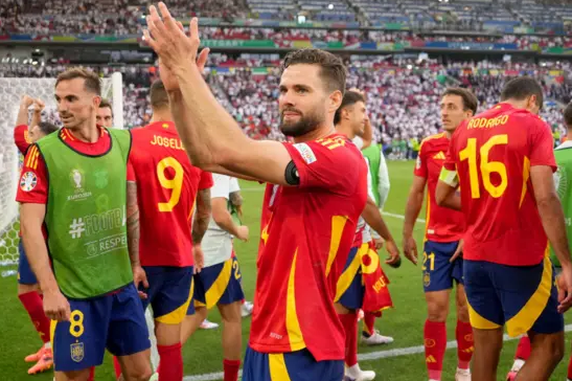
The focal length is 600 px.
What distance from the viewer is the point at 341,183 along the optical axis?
7.12 ft

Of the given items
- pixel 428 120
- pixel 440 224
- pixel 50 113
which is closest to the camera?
pixel 440 224

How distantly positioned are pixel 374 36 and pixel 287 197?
5424cm

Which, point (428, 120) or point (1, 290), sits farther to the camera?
point (428, 120)

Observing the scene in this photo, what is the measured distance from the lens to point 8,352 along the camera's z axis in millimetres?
5510

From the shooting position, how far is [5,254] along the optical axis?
10040mm

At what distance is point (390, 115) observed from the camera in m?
42.5

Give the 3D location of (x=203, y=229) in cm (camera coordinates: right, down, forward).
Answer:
(-58, 28, 420)

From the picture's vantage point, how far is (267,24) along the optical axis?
5110cm

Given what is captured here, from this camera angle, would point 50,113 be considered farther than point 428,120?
No

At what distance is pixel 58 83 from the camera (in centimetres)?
330

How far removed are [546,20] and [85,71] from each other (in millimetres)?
67922

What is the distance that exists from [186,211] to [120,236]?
64 cm

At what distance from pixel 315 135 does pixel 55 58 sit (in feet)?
158

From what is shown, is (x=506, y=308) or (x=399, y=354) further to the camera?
(x=399, y=354)

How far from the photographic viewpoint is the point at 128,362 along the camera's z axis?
316cm

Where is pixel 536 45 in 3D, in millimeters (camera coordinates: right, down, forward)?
(23411, -13506, 55866)

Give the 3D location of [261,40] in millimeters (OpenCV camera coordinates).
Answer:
(-1995, -12453, 49786)

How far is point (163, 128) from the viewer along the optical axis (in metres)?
3.84

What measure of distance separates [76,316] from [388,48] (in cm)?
5217

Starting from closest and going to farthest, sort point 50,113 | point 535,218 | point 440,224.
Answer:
1. point 535,218
2. point 440,224
3. point 50,113

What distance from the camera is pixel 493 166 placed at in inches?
132

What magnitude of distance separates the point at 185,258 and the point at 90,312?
881mm
